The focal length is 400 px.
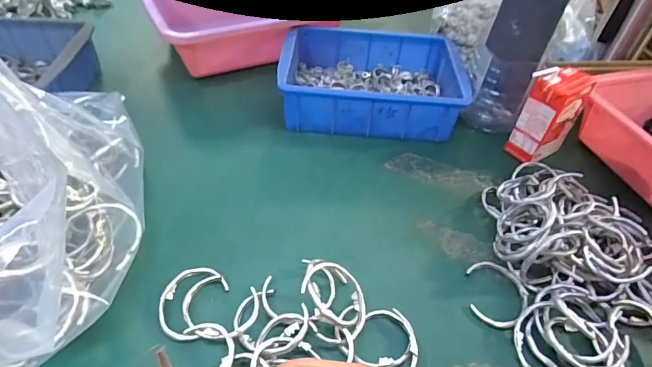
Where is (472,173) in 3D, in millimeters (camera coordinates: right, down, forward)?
(182, -13, 496)

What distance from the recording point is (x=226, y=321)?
34.7 cm

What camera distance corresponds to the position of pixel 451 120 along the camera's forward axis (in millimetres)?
503

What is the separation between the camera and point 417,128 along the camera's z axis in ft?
1.696

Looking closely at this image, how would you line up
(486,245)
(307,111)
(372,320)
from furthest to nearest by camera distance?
(307,111)
(486,245)
(372,320)

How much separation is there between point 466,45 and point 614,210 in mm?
309

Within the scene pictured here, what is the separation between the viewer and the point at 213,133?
20.34 inches

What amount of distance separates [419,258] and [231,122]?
30.5 centimetres

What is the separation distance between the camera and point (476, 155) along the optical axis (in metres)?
0.520

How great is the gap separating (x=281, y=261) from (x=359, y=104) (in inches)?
8.70

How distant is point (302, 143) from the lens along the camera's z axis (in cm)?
51.7

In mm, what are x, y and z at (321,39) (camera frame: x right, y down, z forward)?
(-6, -214, 598)

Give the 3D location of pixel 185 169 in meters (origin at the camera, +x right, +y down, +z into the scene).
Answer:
(-0.162, -0.016, 0.462)

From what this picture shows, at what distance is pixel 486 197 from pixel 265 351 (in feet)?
0.982

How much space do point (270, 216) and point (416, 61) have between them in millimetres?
352

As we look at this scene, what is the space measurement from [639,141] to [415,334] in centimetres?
33.2

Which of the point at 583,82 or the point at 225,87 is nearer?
the point at 583,82

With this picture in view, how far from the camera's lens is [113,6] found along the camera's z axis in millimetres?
746

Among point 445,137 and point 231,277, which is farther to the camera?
point 445,137

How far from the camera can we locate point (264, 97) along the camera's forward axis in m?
0.585

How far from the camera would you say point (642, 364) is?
13.45 inches

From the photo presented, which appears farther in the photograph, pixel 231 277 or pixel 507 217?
pixel 507 217

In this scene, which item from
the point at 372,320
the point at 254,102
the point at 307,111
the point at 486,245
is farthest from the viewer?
the point at 254,102
